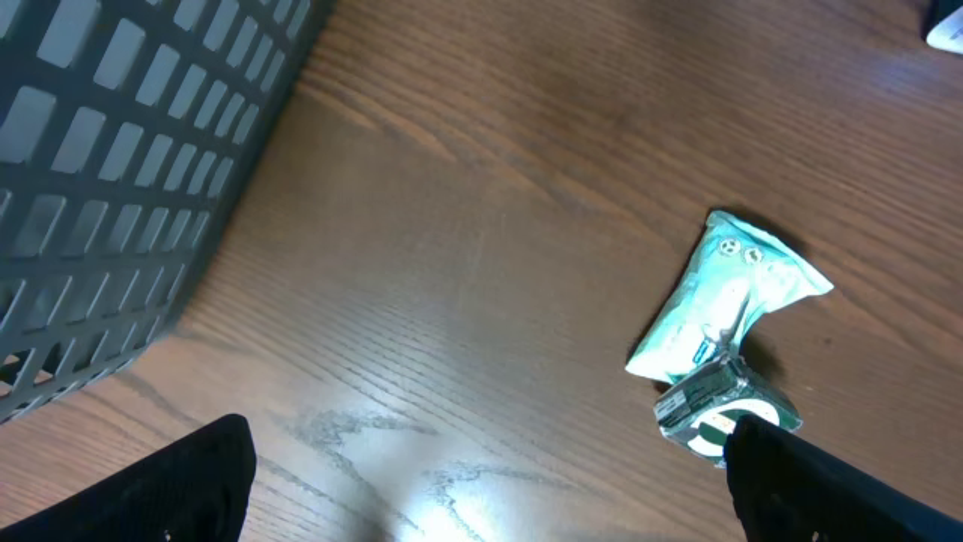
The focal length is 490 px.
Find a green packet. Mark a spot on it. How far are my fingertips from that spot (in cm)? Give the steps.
Where the fingertips would meet: pixel (479, 445), depth ~ 9.5 cm
Green packet: pixel (724, 392), depth ~ 28.9 cm
Forward = object depth - fingertip depth = 28.9 - 9.5 = 19.4 cm
Right of the fingertips ~ 14.4 cm
Down from the fingertips ~ 3.7 cm
Distance = sqrt(forward**2 + right**2 + down**2) = sqrt(19.4**2 + 14.4**2 + 3.7**2) = 24.4 cm
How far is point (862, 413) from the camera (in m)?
0.340
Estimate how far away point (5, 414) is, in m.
0.212
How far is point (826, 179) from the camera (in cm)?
33.6
